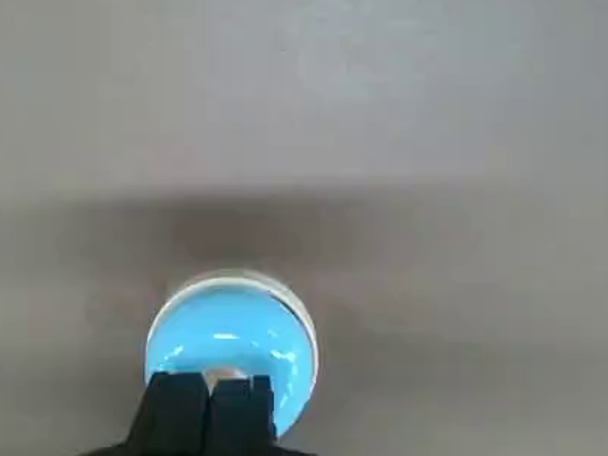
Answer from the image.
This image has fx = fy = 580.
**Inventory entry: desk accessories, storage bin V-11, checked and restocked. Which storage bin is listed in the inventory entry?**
The storage bin listed is V-11.

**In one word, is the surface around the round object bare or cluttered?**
Bare

**distance from the surface at (109, 82) to the blue bell @ (231, 339)? Round it. Don't use digits.**
ten centimetres

**From where this photo was taken, how far away is the surface at (322, 130)? Round it. Don't use digits.**
twenty centimetres

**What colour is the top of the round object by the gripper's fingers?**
Light blue

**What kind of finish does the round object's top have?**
Glossy, with bright reflections

**Camera distance of the blue bell @ (231, 339)? Round it. Don't use digits.**
nineteen centimetres

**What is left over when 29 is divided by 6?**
The remainder is 5.

